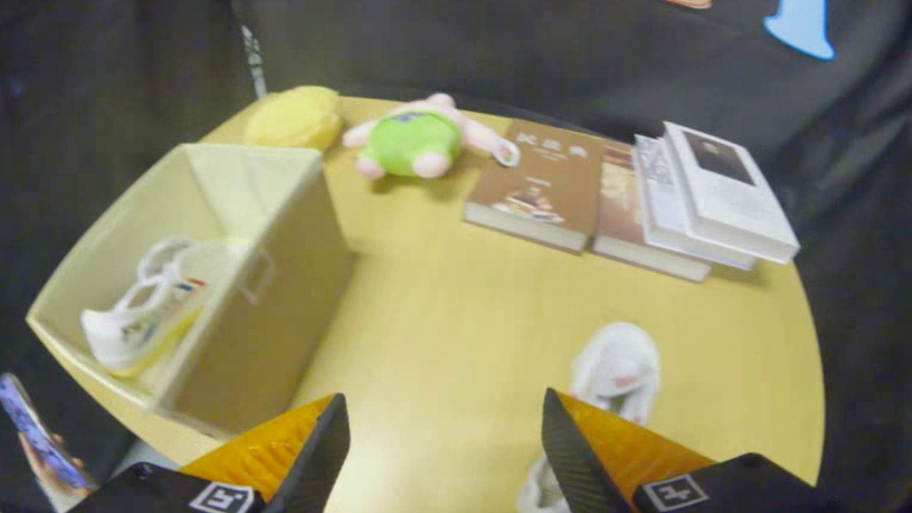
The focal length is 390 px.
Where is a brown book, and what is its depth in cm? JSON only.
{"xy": [530, 202], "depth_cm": 50.1}
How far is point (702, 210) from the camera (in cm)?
39.4
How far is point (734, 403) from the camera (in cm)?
33.8
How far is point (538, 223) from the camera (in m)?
0.484
